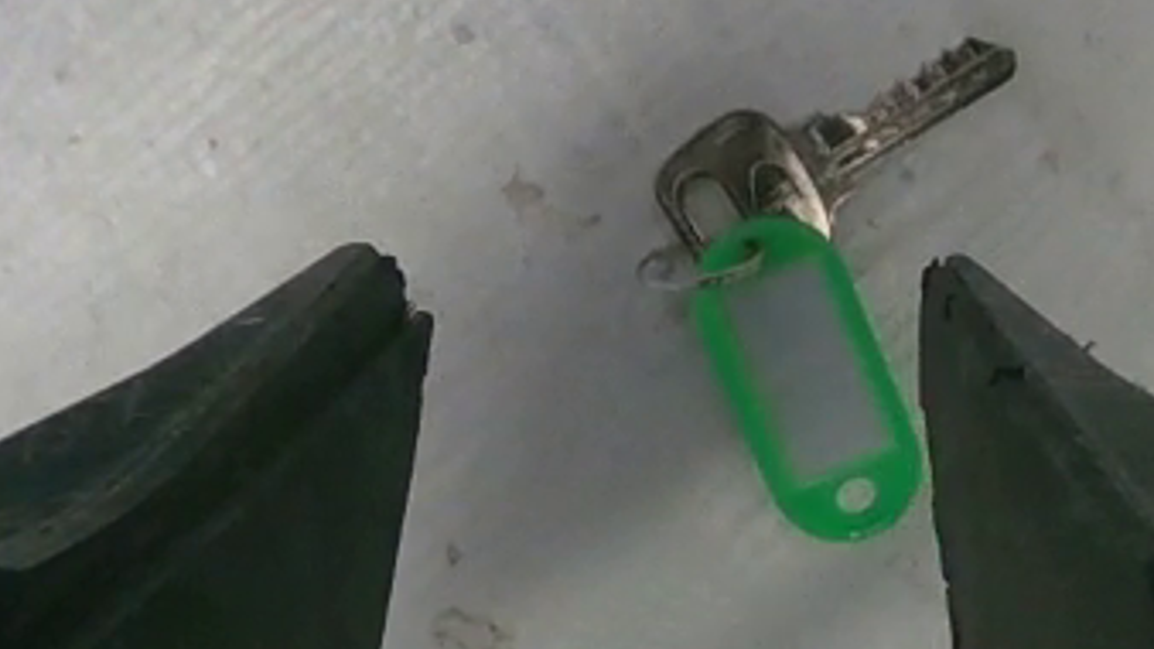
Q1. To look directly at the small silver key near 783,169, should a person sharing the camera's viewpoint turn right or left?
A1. right

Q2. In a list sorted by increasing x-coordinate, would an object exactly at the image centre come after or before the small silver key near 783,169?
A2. before

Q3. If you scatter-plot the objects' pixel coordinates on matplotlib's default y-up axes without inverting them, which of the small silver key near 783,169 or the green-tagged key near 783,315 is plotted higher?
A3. the green-tagged key

